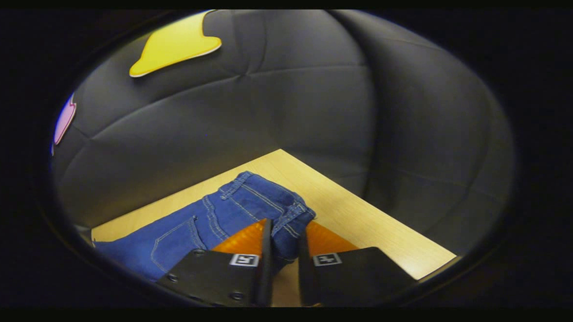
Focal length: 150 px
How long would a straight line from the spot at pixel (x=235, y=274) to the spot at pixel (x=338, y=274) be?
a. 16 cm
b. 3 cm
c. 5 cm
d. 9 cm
c.
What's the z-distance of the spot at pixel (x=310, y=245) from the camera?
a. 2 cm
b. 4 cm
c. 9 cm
c.
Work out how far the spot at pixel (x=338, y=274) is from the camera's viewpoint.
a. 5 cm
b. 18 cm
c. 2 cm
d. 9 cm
a.
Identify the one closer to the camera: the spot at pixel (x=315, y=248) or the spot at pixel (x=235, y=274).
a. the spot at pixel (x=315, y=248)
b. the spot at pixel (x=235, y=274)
b.
